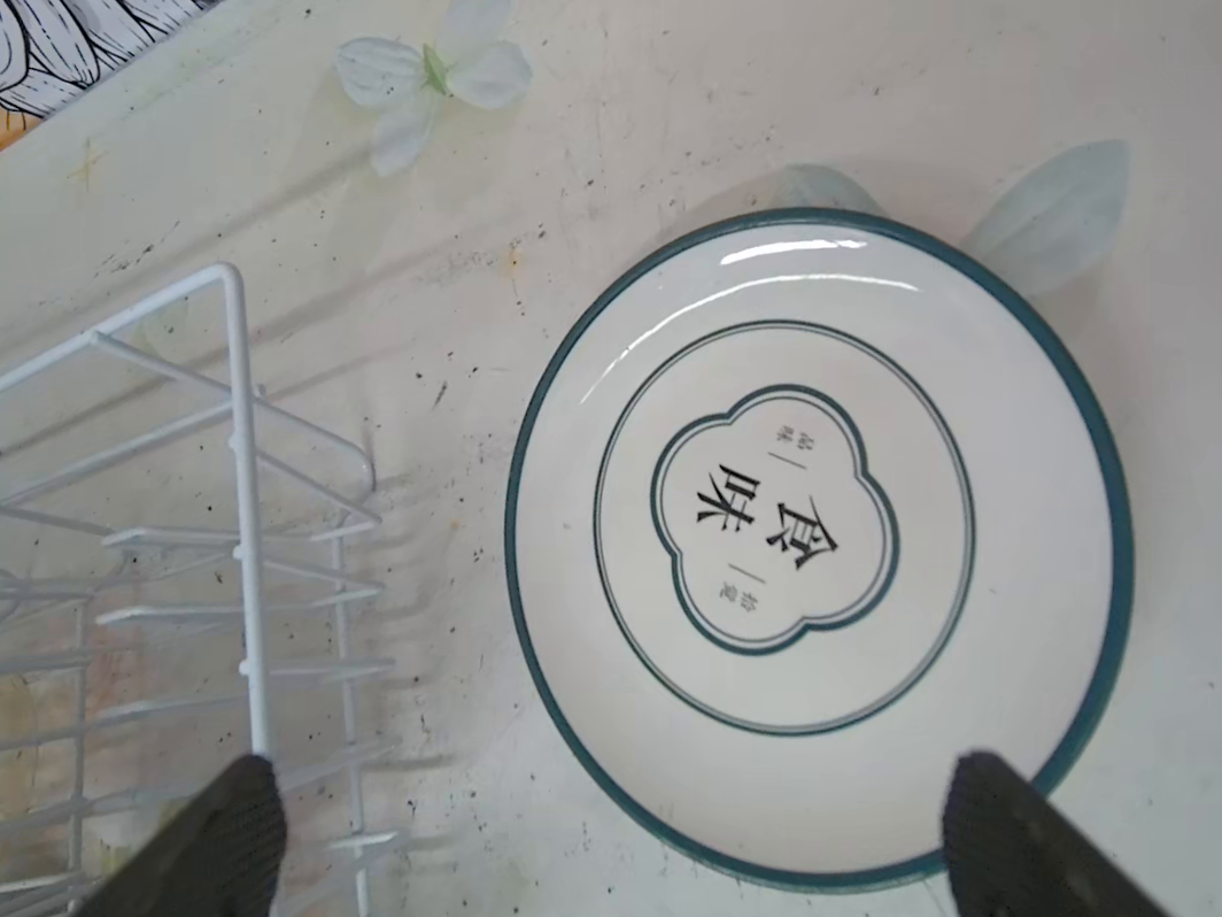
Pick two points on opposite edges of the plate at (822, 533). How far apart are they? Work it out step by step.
Actual size ≈ 17.8 cm
Edge pixels: (559, 728), (1073, 364)
Apparent size = √((1073 - 559)² + (728 - 364)²) = 630 px
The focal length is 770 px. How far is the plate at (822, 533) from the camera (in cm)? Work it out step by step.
Depth = focal length · actual size / apparent size = 770 · 17.8 / 630 = 21.8 cm
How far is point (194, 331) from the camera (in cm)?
38.7
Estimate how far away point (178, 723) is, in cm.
33.6
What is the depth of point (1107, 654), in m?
0.183
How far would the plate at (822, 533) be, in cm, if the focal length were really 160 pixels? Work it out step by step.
Depth = focal length · actual size / apparent size = 160 · 17.8 / 630 = 4.5 cm
